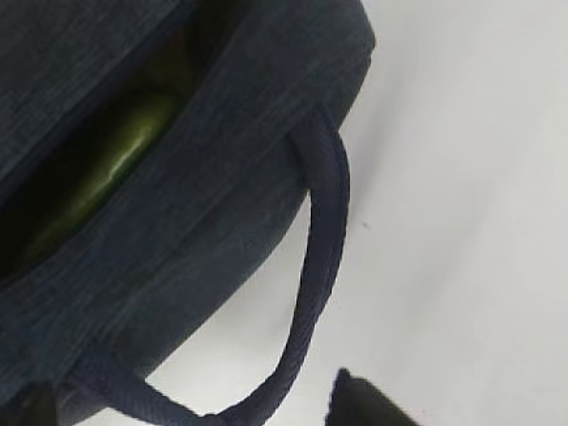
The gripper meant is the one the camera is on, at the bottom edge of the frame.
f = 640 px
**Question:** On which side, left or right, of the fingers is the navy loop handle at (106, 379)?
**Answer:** Left.

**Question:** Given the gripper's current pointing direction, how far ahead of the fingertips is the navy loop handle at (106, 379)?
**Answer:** 2.7 in.

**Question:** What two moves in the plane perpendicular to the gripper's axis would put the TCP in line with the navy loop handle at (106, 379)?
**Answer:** Left 1.0 in, then down 1.3 in.

